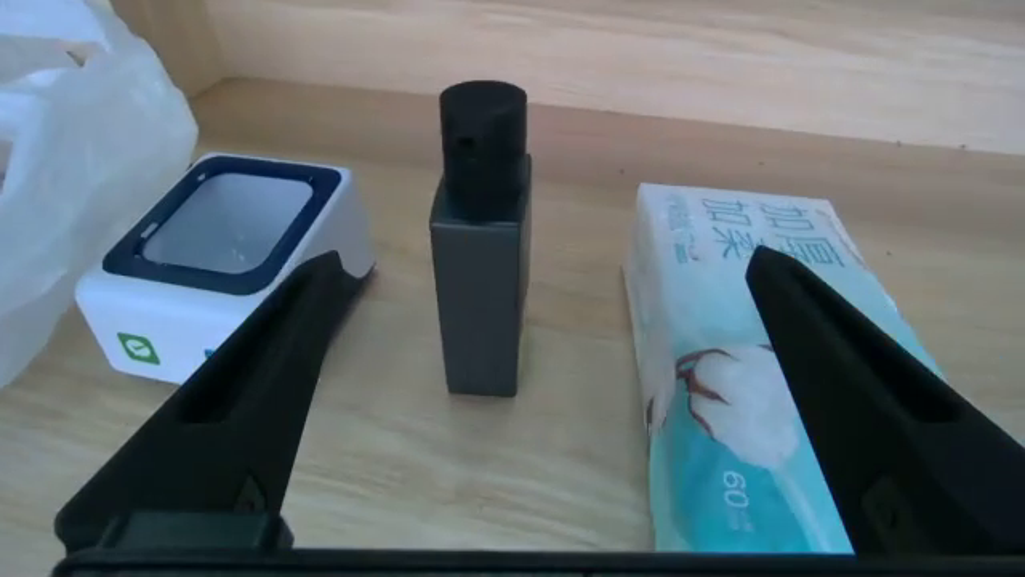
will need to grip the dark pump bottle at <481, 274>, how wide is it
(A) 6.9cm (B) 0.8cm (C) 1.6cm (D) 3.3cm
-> D
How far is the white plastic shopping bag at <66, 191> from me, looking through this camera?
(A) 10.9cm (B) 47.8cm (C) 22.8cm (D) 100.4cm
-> C
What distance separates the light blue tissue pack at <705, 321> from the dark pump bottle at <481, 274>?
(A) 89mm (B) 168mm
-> A
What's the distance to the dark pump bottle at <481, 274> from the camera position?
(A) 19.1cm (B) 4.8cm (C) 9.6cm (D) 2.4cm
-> A
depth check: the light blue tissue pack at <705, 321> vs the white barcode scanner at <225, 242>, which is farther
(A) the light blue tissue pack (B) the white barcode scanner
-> B
